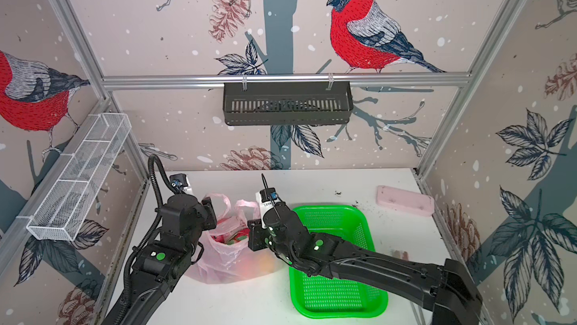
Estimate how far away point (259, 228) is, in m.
0.687
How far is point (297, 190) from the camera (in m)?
1.187
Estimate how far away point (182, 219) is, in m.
0.542
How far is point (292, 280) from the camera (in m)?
0.832
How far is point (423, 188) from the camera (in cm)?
125.3
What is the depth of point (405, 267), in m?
0.494
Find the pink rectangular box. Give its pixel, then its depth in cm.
(412, 202), 110.8 cm
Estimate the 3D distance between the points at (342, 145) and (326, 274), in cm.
75.8
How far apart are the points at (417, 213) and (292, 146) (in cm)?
54.6
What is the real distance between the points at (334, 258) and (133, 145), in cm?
96.7
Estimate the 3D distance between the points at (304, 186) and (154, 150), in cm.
64.4
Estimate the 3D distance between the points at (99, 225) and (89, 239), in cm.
6.5
